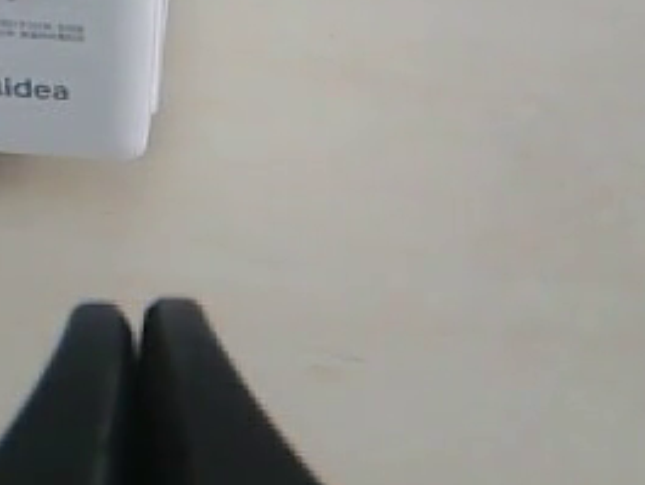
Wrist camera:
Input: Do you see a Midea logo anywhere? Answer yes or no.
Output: yes
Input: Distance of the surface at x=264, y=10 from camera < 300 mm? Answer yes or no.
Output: no
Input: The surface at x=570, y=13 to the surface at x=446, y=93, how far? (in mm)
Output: Around 87 mm, point to point.
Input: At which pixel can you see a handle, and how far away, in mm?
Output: I can't spot any handle.
